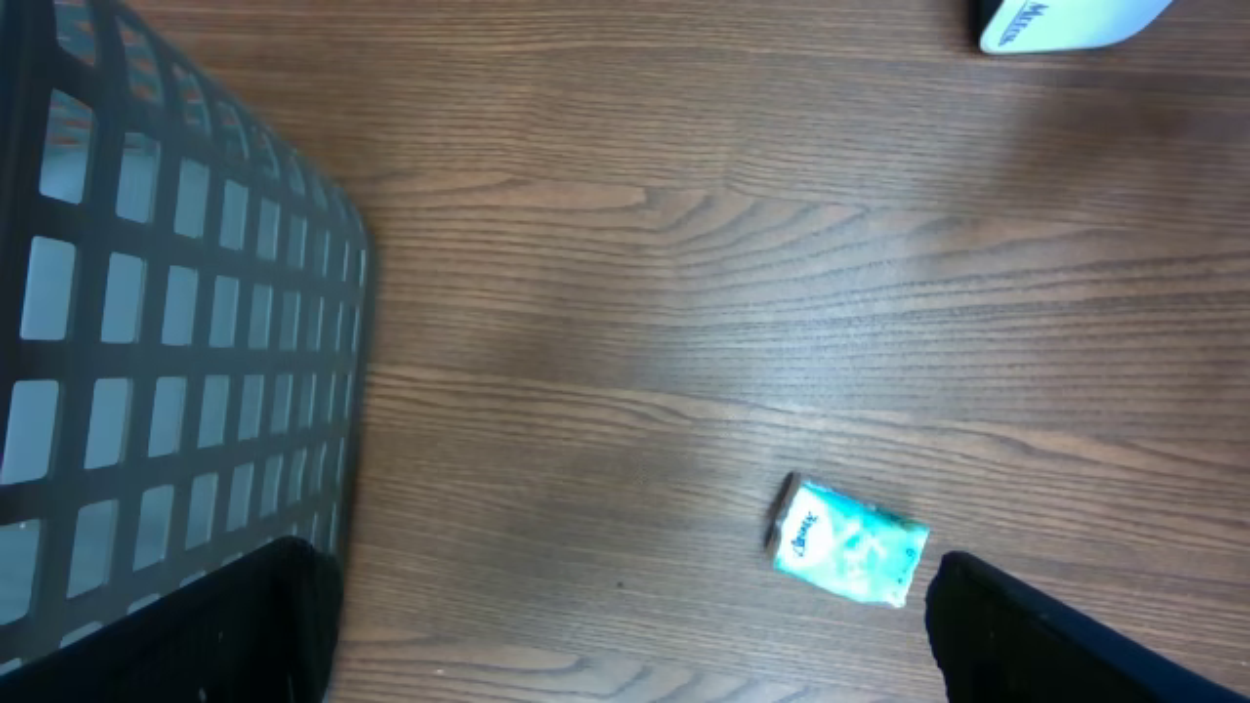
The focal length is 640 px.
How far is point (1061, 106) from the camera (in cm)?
36.8
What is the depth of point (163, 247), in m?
0.20
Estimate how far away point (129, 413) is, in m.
0.19
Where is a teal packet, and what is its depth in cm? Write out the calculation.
Pixel: (844, 545)
Endpoints: (776, 517), (913, 573)
Size in the image = √((913 − 776)² + (573 − 517)²) = 148 px
Physical size ≈ 7.7 cm
Depth = focal length × physical size / size in the image = 640 × 7.7 / 148 = 33.3 cm
